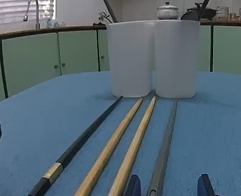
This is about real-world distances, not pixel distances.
The direct distance between the spot at pixel x=205, y=145 and the spot at pixel x=94, y=41 works out to 192 centimetres.
The spot at pixel x=105, y=49 and the white holder at pixel x=175, y=60 differ in depth, and the closer of them is the white holder at pixel x=175, y=60.
In camera coordinates, the grey chopstick at pixel x=162, y=153 has a depth of 16 centimetres.
Of the spot at pixel x=205, y=145 and the spot at pixel x=52, y=169, the one sitting further away is the spot at pixel x=205, y=145.
Judging by eye, the spot at pixel x=94, y=41 is 198 centimetres from the camera.
The camera is separated from the spot at pixel x=142, y=132 by 20 centimetres.
The spot at pixel x=93, y=149 has a depth from the camera of 19 centimetres.
